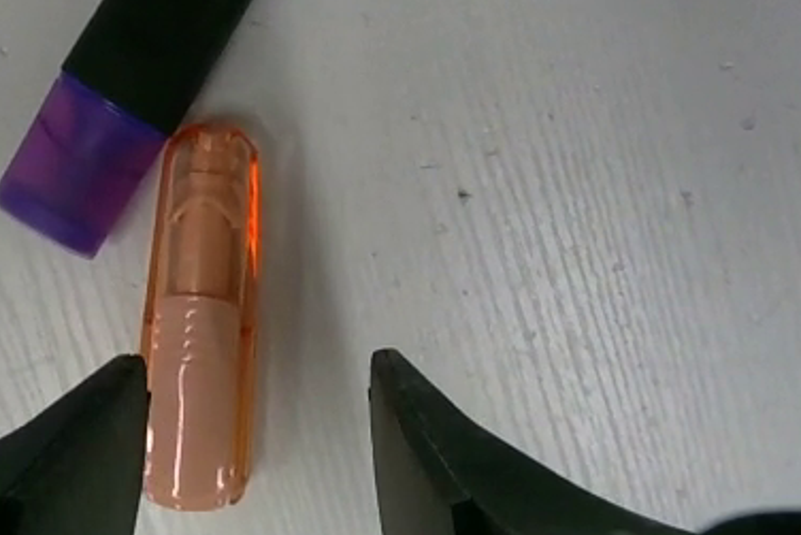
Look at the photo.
[INFO] object length the orange highlighter: 0.085 m
[INFO] the orange highlighter_width: 0.024 m
[INFO] depth to the orange highlighter: 0.179 m
